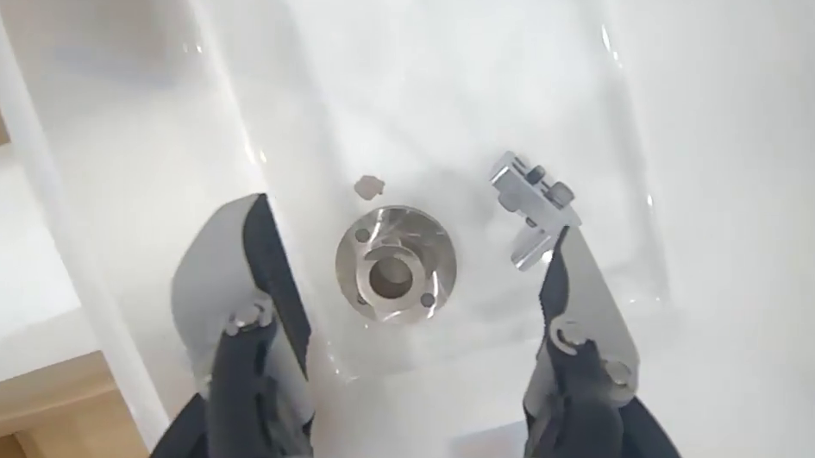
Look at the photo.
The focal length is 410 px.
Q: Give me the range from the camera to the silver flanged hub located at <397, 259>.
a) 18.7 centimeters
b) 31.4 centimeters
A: a
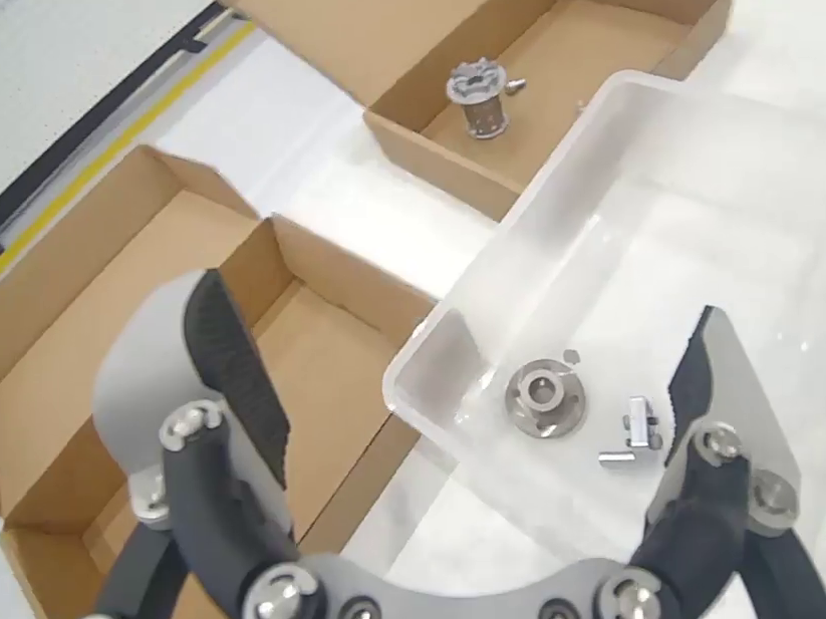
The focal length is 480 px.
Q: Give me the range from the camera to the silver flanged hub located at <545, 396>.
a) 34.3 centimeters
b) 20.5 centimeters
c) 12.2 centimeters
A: a
